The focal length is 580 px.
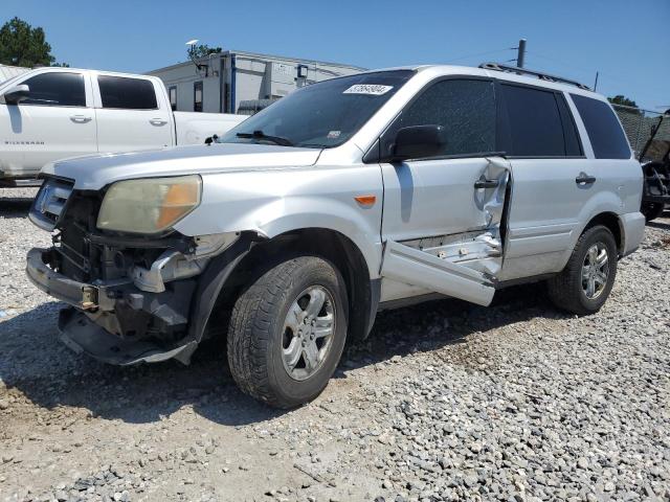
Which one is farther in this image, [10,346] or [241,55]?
[241,55]

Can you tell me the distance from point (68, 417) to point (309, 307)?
4.42 ft

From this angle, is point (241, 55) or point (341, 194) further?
point (241, 55)

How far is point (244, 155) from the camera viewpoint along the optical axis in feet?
9.86

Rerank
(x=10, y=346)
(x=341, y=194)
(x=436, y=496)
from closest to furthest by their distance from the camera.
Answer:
(x=436, y=496) < (x=341, y=194) < (x=10, y=346)

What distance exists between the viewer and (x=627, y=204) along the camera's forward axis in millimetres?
5273

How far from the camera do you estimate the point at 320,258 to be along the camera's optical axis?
312 centimetres

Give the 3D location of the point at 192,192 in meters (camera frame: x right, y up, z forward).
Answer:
(-0.66, 0.27, 2.65)

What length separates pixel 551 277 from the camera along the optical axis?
194 inches

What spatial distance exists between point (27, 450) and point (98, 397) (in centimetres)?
52

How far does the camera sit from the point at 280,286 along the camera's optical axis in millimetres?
2865

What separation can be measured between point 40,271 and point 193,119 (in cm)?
650

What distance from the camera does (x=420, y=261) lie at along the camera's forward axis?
3521 mm

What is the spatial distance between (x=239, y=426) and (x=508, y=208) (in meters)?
2.38

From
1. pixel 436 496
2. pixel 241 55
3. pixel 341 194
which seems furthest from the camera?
pixel 241 55

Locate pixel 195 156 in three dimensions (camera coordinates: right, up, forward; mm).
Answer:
(-706, 479, 2924)

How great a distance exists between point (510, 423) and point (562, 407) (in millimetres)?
443

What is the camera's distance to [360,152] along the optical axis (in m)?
3.27

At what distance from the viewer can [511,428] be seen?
3.11m

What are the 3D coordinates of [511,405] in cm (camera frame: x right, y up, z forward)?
(103, -90, 338)

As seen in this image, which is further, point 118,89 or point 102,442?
point 118,89

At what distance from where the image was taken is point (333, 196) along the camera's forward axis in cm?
306

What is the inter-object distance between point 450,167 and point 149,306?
2.06 m
